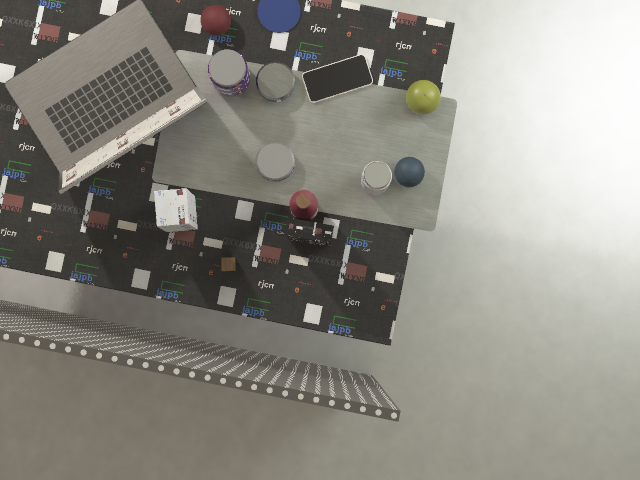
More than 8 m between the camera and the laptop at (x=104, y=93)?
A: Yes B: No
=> B
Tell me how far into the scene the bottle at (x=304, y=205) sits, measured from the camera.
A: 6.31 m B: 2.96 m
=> B
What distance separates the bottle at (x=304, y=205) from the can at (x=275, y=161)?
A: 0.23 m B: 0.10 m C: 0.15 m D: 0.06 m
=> A
